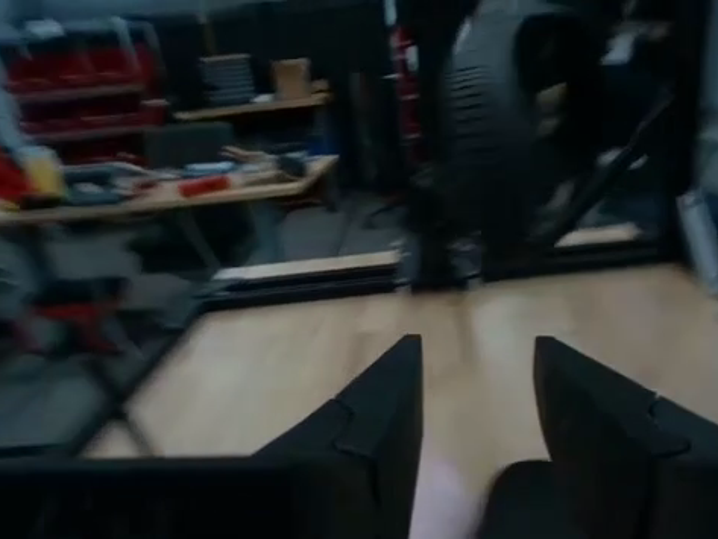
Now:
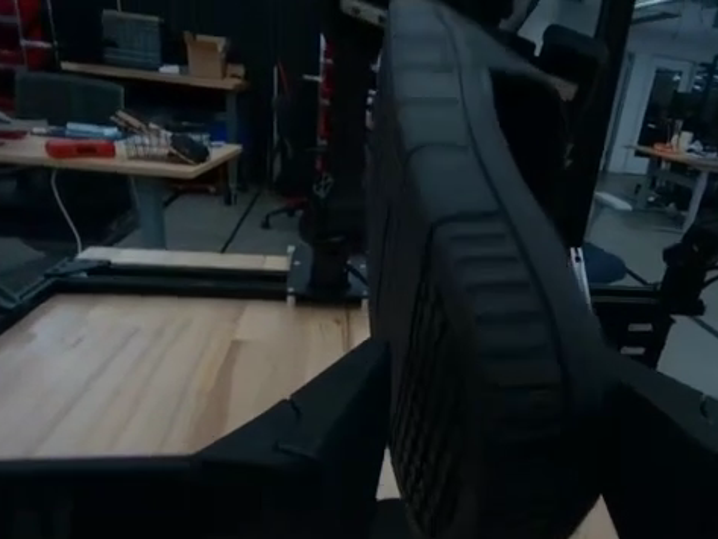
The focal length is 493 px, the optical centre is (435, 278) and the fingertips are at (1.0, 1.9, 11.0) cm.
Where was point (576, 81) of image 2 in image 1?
[668, 20]
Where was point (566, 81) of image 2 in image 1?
[656, 21]
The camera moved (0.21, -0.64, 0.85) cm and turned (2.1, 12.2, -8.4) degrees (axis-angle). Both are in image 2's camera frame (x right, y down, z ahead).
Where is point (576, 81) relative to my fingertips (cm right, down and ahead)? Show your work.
Match in image 1: (668, 20)
Lens distortion: small
Without the rotation = (668, 20) rotated by (-2.1, -12.2, 8.4) degrees = (577, 87)
Parallax in y = 87 - 81 = 6 px, too small to triangulate
Depth by eye ≈ 28.5 cm
Right of the camera = (x - centre x) * depth / focal length = (576 - 435) * 28.5 / 493 = 8.2 cm
Down from the camera = (y - centre y) * depth / focal length = (81 - 278) * 28.5 / 493 = -11.4 cm
From the fingertips = (right, down, depth) - fingertips = (8.2, -11.4, 28.5) - (1.0, 1.9, 11.0) = (7.2, -13.3, 17.5) cm
Is that point where the fingertips would close? no
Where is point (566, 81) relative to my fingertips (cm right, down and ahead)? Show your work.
Match in image 1: (656, 21)
Lens distortion: small
Without the rotation = (656, 21) rotated by (-2.1, -12.2, 8.4) degrees = (567, 86)
Parallax in y = 86 - 81 = 5 px, too small to triangulate
Depth by eye ≈ 28.4 cm
Right of the camera ≈ 7.6 cm
Down from the camera ≈ -11.5 cm
From the fingertips = (right, down, depth) - fingertips = (7.6, -11.5, 28.4) - (1.0, 1.9, 11.0) = (6.6, -13.4, 17.4) cm
Is that point where the fingertips would close? no
